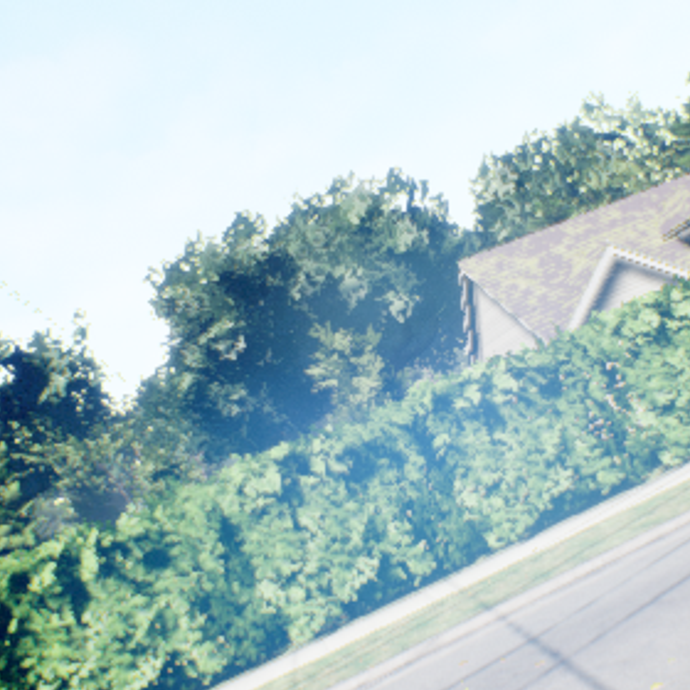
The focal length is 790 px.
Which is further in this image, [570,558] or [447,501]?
[447,501]

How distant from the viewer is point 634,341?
14490mm

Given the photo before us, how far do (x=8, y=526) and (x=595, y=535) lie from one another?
66.4m

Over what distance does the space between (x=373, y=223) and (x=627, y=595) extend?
70.2 meters

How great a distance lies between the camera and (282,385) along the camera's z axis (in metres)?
63.1

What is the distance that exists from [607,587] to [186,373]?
175ft

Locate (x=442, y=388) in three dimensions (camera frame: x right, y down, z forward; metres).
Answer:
(1.77, 0.78, 13.78)

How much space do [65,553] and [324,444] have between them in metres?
4.48

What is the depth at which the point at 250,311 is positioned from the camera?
63.8 metres

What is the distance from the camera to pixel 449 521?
13.2 m

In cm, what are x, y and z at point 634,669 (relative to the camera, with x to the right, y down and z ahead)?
(248, 275, 648)

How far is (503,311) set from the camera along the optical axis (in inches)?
1130

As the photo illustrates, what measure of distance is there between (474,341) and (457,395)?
18786 millimetres

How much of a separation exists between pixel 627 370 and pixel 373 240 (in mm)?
57630

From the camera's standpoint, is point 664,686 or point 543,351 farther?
point 543,351

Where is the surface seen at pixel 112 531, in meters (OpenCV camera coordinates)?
(-3.64, 2.98, 12.97)

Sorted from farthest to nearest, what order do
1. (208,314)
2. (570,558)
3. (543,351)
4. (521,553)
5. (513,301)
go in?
1. (208,314)
2. (513,301)
3. (543,351)
4. (521,553)
5. (570,558)

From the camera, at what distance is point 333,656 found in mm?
11216

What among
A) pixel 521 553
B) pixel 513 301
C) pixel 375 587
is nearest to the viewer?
pixel 521 553

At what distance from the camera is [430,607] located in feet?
38.0

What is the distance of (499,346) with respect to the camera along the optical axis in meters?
30.7

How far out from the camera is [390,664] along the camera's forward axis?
9.68 metres

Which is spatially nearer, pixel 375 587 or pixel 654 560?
pixel 654 560
